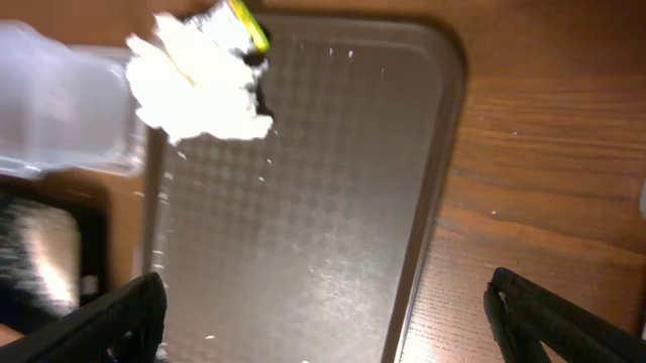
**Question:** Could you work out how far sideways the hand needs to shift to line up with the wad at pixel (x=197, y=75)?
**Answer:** Taken left-right from the claw, the wad at pixel (x=197, y=75) is located 11.5cm to the left.

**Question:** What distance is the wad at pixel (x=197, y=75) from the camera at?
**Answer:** The wad at pixel (x=197, y=75) sits 30.0cm from the camera.

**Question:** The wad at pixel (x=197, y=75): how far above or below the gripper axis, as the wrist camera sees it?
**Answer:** In tool coordinates, the vertical delta from the gripper's pointing axis to the wad at pixel (x=197, y=75) is 3.4cm up.

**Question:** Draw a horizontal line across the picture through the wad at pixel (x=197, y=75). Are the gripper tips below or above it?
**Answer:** The gripper tips appear below the wad at pixel (x=197, y=75) in the picture.

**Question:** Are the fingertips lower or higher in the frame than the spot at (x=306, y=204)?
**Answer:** The fingertips are lower in the frame.

